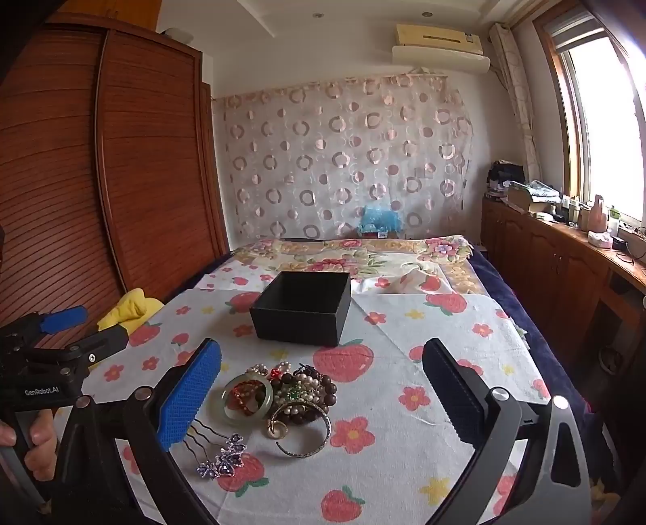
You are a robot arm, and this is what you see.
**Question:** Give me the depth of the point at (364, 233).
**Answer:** 2093 millimeters

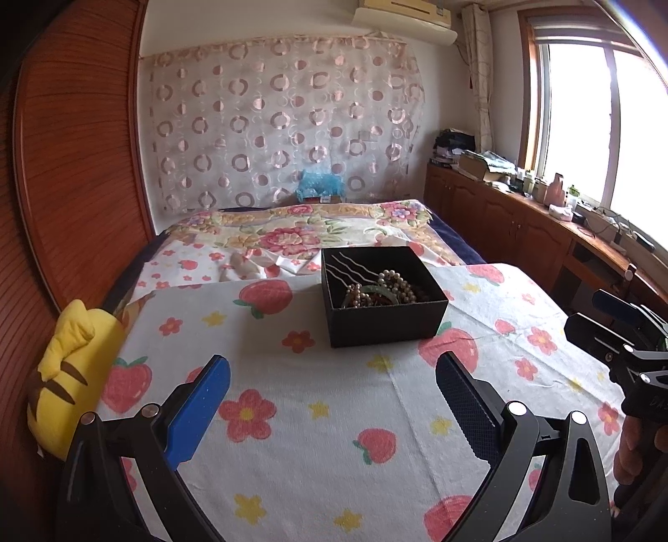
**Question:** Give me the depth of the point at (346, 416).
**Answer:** 209 millimeters

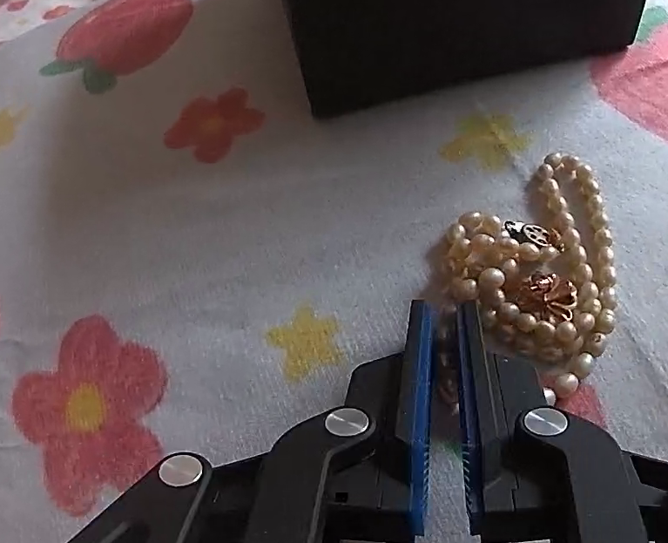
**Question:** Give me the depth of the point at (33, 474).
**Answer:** 130 millimeters

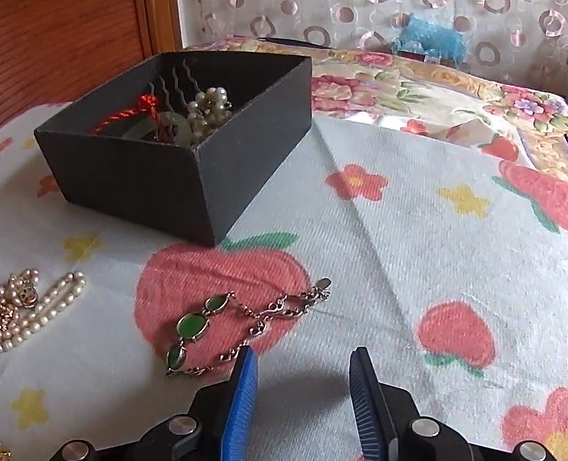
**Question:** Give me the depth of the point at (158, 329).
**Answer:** 142 millimeters

